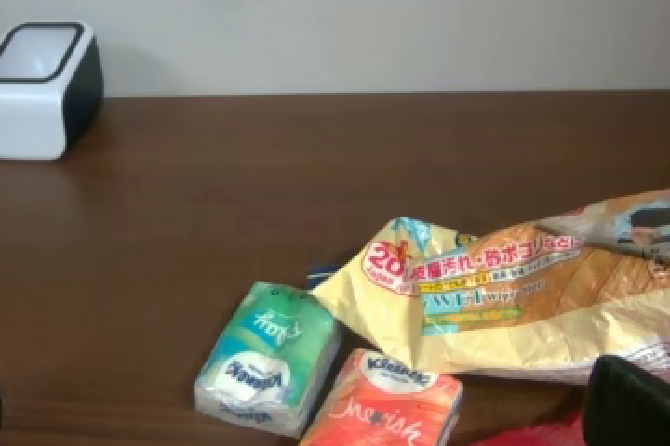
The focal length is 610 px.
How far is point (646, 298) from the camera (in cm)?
21.4
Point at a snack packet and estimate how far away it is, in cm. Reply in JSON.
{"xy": [635, 277], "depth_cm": 21.8}
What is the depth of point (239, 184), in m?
0.475
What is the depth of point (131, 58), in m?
0.624
